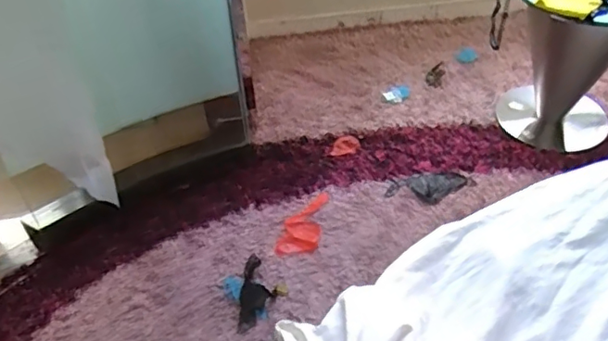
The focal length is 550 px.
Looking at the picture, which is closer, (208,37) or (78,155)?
(78,155)

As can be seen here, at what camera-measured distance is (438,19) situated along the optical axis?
102.36 inches

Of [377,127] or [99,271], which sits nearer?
[99,271]

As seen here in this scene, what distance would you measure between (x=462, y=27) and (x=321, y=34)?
0.66 metres

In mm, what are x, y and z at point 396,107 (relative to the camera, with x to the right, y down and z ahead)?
(357, -246, 2136)

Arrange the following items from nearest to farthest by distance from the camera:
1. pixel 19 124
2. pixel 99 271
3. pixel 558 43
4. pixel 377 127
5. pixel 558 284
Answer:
pixel 558 284
pixel 19 124
pixel 99 271
pixel 558 43
pixel 377 127

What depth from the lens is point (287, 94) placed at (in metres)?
2.24

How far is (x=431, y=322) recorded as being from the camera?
858mm

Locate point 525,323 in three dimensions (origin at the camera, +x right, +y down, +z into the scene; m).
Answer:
(0.331, 0.230, 0.827)

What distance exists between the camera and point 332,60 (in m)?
2.40

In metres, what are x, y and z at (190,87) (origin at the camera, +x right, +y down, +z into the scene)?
(-0.364, -0.266, 1.772)

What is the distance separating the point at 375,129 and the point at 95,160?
1002 millimetres

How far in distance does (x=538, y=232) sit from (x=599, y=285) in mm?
142

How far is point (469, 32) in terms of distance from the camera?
2521mm

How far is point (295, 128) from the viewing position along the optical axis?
2.06 metres

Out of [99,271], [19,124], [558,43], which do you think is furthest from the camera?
[558,43]

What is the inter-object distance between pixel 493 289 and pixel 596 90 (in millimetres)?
1625

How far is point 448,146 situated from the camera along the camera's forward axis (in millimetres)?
1960

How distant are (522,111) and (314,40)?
954 mm

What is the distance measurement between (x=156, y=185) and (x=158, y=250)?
243 mm

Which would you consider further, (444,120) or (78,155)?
(444,120)

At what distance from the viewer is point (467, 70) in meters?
2.33

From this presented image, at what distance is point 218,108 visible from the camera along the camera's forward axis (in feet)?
6.41
